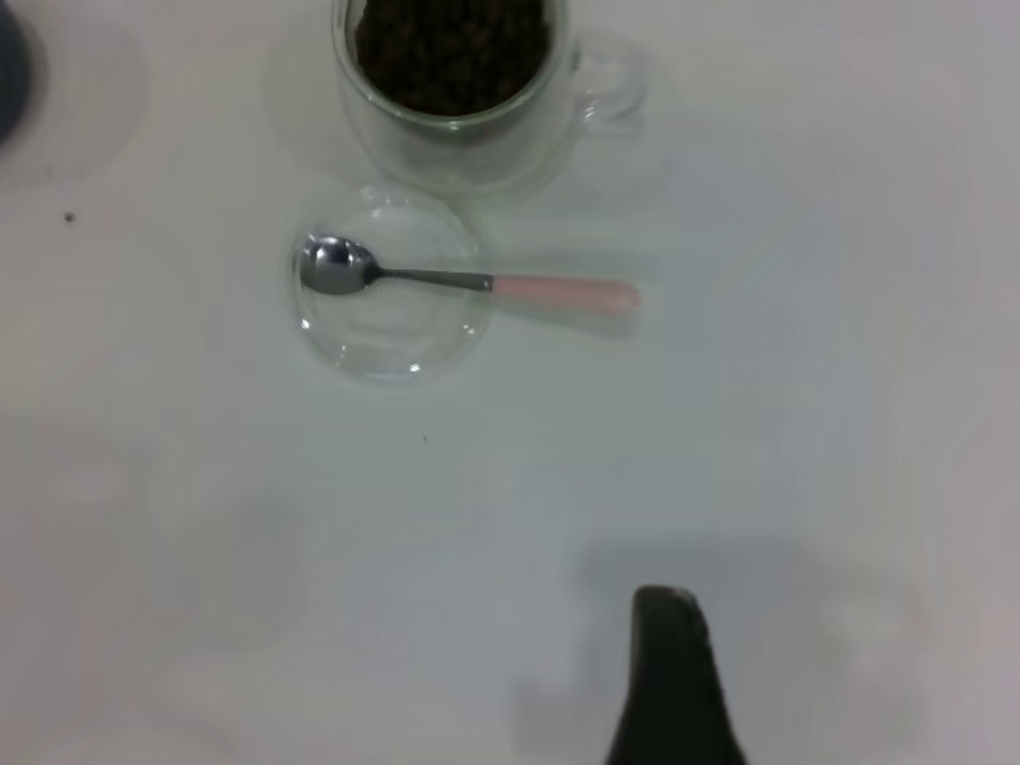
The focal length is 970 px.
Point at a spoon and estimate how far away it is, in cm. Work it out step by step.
Pixel: (338, 266)
Endpoints: (299, 260), (623, 312)
Size in pixels = √((623 − 299)² + (312 − 260)²) = 328 px
True size ≈ 14.6 cm
Depth = focal length × true size ÷ size in pixels = 970 × 14.6 ÷ 328 = 43.2 cm
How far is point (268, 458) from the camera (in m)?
0.417
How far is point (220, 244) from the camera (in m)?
0.440
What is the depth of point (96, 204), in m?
0.446
